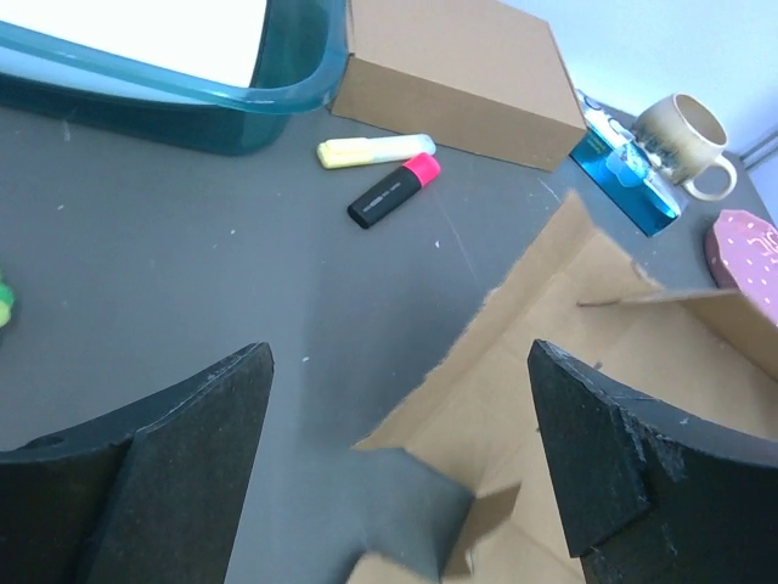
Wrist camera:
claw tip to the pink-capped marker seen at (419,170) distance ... 301 millimetres
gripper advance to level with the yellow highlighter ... 262 millimetres
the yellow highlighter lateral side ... Left
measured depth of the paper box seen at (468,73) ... 443 millimetres
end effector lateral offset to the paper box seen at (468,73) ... Right by 64 millimetres
